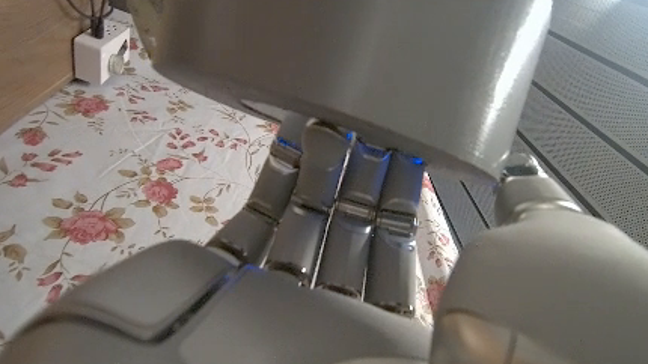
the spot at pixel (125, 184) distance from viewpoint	55.3 cm.
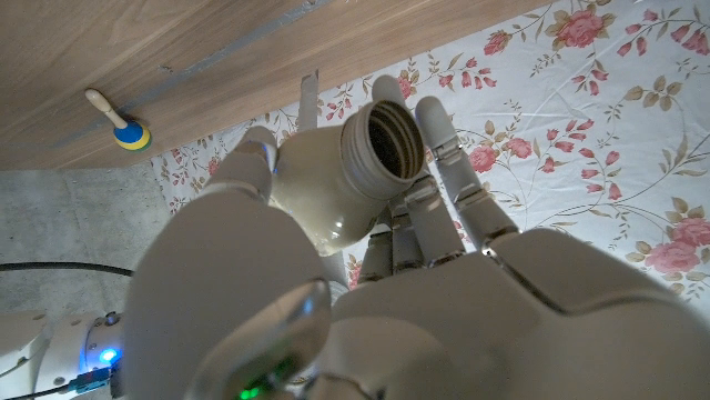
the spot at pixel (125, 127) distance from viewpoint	45.4 cm.
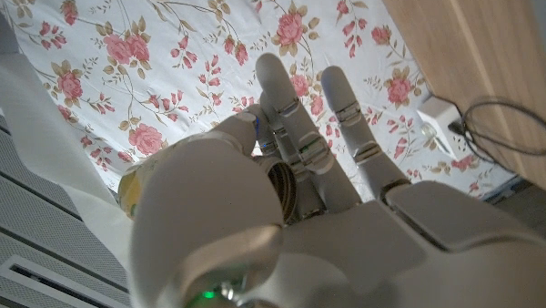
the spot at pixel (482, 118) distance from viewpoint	38.8 cm.
